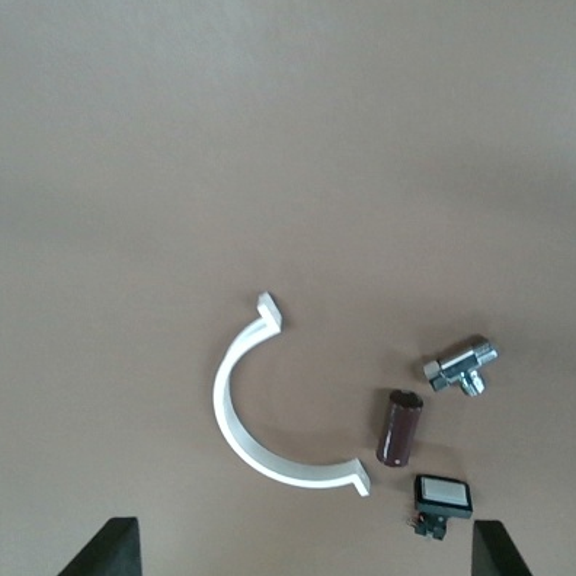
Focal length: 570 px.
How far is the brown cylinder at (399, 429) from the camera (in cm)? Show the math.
Physical size: about 6.7 cm
Edge pixels: (391, 465), (408, 390)
Apparent size = sqrt((408 - 391)^2 + (465 - 390)^2) = 77 px
Depth = focal length * physical size / apparent size = 570 * 6.7 / 77 = 49.6 cm
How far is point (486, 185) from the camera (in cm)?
41.3
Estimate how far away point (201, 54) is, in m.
0.386
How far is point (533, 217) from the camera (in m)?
0.420
